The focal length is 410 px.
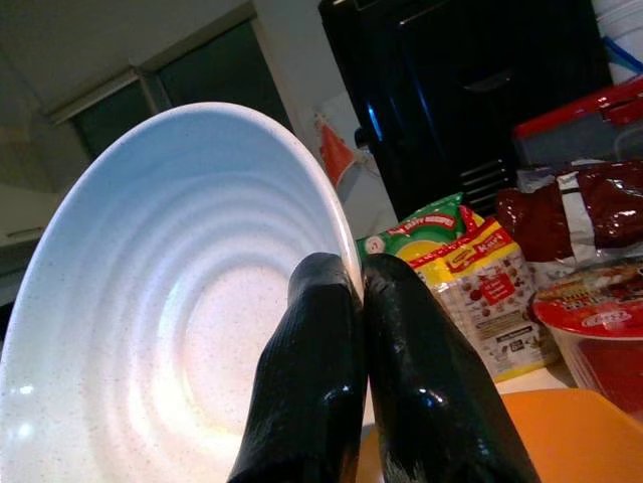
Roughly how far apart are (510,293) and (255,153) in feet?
1.04

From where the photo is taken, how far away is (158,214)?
166 millimetres

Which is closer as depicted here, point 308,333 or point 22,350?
point 308,333

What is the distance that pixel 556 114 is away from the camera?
1.385ft

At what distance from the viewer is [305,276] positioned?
8.2 cm

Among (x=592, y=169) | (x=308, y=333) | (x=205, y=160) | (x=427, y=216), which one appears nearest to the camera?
(x=308, y=333)

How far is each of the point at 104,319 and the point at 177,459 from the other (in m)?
0.07

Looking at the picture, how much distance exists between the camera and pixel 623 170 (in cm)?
34.8

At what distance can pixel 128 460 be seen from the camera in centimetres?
14.9

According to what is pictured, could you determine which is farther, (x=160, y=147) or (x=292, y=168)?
(x=160, y=147)

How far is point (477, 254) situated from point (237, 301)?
288 millimetres

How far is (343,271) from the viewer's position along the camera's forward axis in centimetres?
8.4

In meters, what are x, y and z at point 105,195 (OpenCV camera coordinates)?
(-0.085, -0.017, 0.161)

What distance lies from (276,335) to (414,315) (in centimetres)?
2.3

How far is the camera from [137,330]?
0.17 meters

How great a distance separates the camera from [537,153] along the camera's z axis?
0.44 metres

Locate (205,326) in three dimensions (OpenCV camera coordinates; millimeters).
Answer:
(-46, 35, 162)

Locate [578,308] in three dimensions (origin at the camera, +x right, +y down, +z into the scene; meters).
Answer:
(0.193, 0.053, 0.305)

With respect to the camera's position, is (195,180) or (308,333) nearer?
(308,333)

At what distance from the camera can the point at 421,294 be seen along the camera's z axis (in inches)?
2.87

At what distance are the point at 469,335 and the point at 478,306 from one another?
2.9cm

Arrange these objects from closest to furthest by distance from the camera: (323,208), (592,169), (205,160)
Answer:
(323,208) → (205,160) → (592,169)

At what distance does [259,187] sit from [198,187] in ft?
0.10
